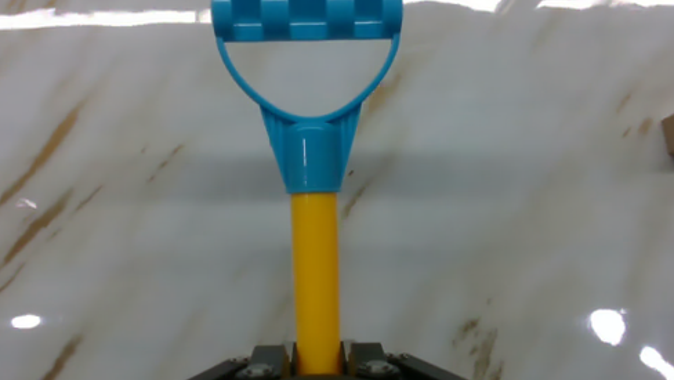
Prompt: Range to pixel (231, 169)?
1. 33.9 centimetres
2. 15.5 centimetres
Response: 1

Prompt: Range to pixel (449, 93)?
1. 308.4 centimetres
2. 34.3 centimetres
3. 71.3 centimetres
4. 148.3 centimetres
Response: 2

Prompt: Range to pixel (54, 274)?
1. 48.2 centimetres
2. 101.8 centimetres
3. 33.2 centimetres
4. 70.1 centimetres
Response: 3

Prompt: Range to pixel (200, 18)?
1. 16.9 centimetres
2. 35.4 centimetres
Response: 2

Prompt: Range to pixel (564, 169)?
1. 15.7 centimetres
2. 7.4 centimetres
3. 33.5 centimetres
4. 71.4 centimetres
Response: 3

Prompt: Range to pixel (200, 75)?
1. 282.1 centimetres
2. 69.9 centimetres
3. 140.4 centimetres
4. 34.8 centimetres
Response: 4

